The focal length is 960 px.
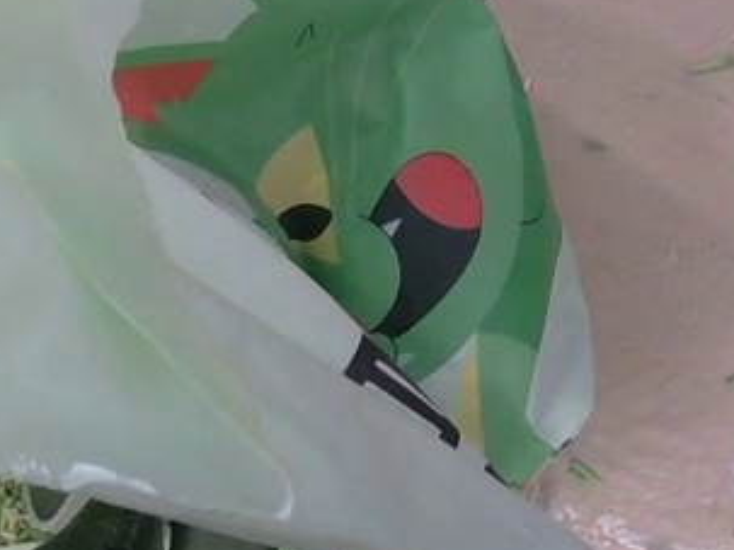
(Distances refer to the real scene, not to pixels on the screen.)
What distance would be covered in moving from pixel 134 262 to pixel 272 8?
0.065 m

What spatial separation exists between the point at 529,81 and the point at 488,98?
7.3 cm

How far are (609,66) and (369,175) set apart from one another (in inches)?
3.57

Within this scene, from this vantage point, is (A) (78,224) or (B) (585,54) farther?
(B) (585,54)

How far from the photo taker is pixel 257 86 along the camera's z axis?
168 millimetres

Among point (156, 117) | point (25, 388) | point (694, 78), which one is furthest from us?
point (694, 78)

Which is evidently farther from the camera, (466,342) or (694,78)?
(694,78)

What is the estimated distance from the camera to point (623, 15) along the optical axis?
23.3 cm

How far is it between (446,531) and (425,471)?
0.012 m

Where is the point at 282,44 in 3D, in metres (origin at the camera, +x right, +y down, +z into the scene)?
(-0.015, -0.039, 0.166)

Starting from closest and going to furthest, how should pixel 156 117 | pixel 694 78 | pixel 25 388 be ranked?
pixel 25 388 → pixel 156 117 → pixel 694 78

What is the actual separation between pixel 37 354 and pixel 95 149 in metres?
0.027

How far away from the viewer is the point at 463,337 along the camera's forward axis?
165 millimetres

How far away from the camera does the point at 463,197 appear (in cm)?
16.8

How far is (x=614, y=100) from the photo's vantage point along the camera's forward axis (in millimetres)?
234

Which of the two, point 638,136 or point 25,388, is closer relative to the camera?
point 25,388

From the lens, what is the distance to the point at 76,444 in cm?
10.9

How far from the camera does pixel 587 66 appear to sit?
23.6 centimetres

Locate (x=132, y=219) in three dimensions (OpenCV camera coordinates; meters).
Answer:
(-0.029, -0.007, 0.118)

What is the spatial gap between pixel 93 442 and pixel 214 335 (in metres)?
0.020

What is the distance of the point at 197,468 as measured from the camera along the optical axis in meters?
0.109

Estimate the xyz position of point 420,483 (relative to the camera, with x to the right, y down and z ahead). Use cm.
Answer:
(0.6, 2.5, 11.4)

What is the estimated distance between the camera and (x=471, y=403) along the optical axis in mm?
164
